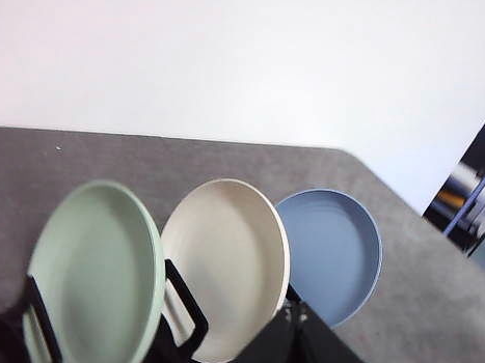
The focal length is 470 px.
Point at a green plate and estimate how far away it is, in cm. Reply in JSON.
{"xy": [97, 267], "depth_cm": 46.4}
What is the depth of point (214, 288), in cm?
54.2
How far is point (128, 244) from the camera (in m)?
0.436
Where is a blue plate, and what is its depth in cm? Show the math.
Location: (332, 230)
Edge pixels: (323, 188), (345, 319)
Size in the image = sqrt((345 - 323)^2 + (319 - 188)^2) = 133 px
Real size: about 18.0 cm
Distance from the camera = focal length * real size / size in the image = 470 * 18.0 / 133 = 63.6 cm
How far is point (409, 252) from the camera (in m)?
0.947
